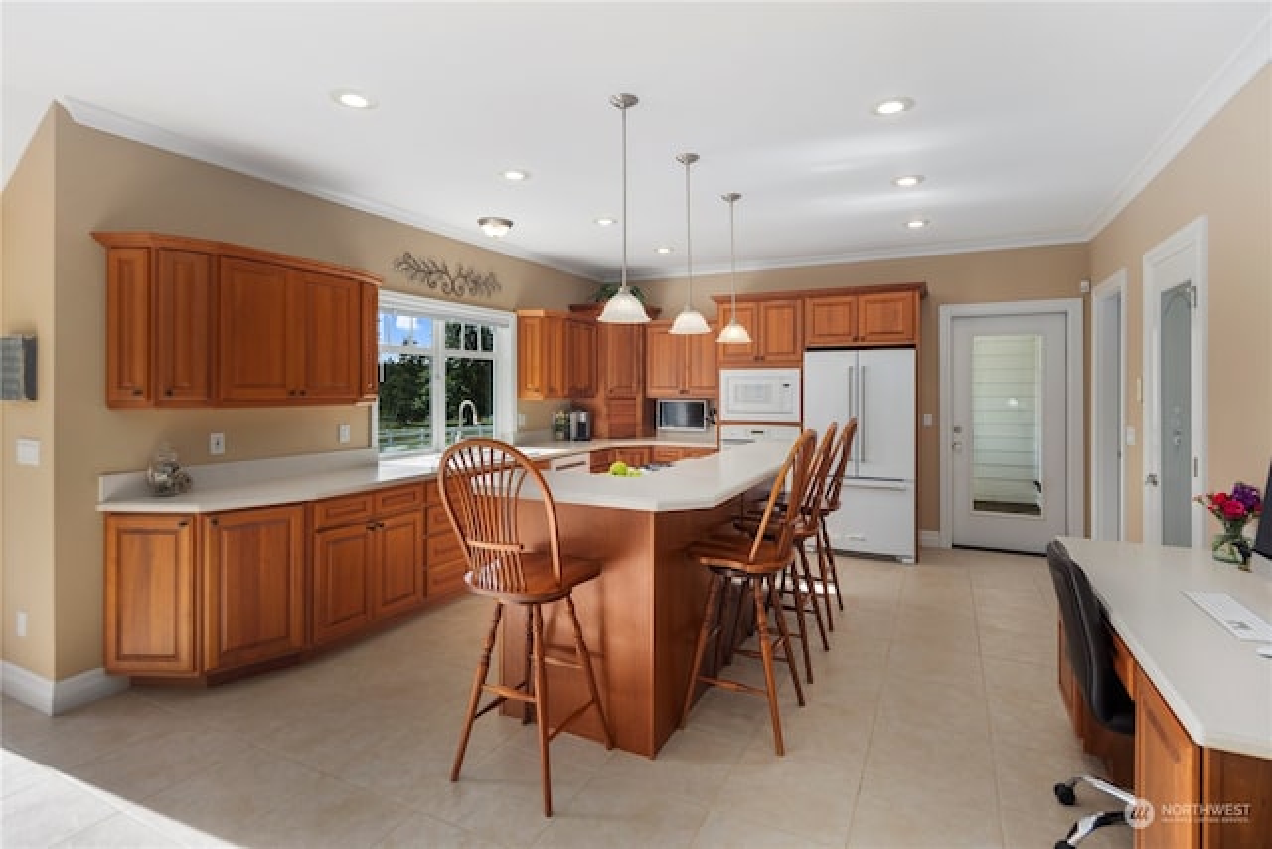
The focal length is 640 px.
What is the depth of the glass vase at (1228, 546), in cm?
230.5
